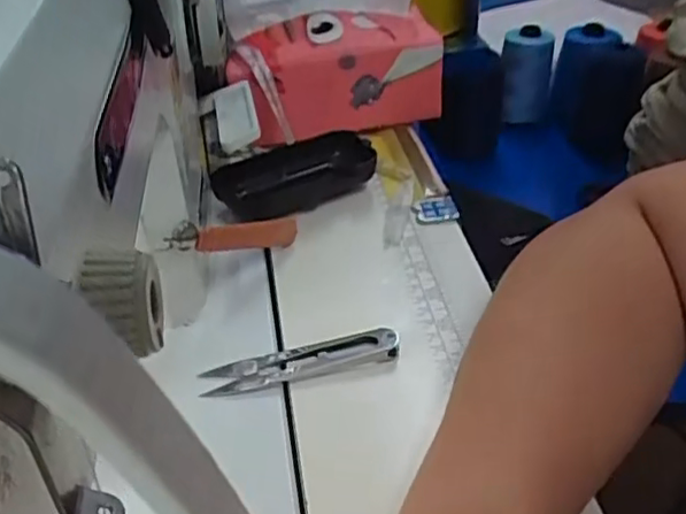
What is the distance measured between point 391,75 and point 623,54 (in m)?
0.49

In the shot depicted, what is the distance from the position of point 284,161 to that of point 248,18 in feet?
0.43

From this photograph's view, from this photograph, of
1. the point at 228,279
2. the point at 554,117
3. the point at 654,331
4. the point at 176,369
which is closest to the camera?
the point at 654,331

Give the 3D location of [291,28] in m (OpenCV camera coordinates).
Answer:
(-0.039, -0.172, 0.534)

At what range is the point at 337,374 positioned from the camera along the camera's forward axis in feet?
1.17

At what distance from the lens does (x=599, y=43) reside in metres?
0.91

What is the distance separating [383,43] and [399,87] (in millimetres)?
37

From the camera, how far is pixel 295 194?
486mm

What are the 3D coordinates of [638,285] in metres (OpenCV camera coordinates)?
(0.134, 0.013, 0.331)

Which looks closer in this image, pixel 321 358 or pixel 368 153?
pixel 321 358

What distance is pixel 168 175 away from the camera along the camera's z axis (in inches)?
13.10

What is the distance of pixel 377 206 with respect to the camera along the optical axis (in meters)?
0.49

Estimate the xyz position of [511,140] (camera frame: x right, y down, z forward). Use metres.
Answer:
(0.203, -0.140, 0.872)

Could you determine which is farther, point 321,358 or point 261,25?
point 261,25

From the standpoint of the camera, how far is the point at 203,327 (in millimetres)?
390

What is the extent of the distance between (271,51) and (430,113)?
0.437 feet

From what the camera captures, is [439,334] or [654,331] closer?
[654,331]

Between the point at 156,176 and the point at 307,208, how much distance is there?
17.4cm

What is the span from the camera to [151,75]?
27.1 centimetres

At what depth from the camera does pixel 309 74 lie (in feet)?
1.73

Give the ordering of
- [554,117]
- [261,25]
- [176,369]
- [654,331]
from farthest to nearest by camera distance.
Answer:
1. [554,117]
2. [261,25]
3. [176,369]
4. [654,331]

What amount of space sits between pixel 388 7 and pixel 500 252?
0.22 m

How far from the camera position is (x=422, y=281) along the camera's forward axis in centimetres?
41.8
